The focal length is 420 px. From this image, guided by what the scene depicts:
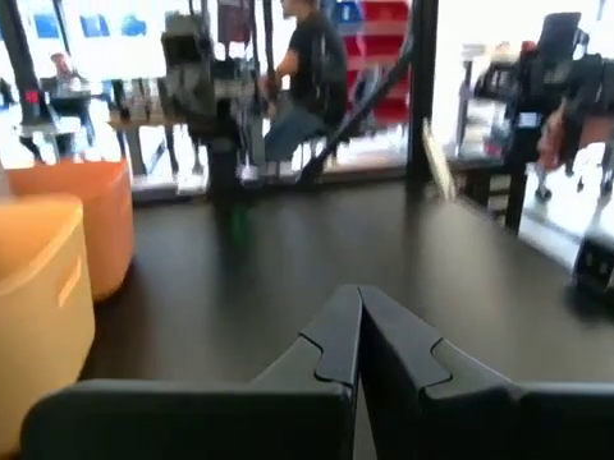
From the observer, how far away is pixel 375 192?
28.00 inches

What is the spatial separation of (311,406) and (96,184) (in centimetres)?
57.1

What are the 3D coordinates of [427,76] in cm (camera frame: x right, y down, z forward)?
(22.1, -28.1, 74.9)

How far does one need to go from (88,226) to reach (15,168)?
0.653 ft

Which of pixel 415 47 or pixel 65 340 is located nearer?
pixel 65 340

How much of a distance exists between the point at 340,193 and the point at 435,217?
180 millimetres

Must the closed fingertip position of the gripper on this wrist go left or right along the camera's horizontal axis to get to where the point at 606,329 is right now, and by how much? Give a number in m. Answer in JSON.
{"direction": "right", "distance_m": 0.251}

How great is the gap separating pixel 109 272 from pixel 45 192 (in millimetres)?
170

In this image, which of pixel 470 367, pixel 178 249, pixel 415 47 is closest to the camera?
pixel 470 367

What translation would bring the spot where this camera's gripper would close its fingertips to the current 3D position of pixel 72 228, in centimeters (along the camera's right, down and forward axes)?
(-19.4, -2.2, 21.3)

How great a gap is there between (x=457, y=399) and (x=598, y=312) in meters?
0.420

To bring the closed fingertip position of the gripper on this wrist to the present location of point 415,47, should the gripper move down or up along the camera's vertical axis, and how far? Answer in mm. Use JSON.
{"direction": "up", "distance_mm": 346}

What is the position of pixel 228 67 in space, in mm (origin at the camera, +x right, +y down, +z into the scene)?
(-104, -216, 553)

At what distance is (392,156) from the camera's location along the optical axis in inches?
32.19

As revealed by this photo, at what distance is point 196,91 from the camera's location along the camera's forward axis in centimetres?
52.8

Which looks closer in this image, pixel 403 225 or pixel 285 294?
pixel 285 294

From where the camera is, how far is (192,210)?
0.678 meters

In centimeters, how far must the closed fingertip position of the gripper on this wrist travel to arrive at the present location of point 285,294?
34.5

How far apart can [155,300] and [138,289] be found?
3.7 centimetres

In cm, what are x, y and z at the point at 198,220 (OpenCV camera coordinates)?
(-16.5, -1.5, 63.9)

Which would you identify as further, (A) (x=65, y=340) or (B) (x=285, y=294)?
(B) (x=285, y=294)

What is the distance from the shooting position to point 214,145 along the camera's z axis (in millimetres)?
696

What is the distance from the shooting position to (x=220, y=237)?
0.580 metres

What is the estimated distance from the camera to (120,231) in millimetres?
458

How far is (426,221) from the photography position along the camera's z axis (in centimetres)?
59.1

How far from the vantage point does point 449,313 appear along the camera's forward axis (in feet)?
1.311

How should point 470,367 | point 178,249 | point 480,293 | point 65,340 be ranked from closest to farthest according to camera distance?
point 470,367, point 65,340, point 480,293, point 178,249
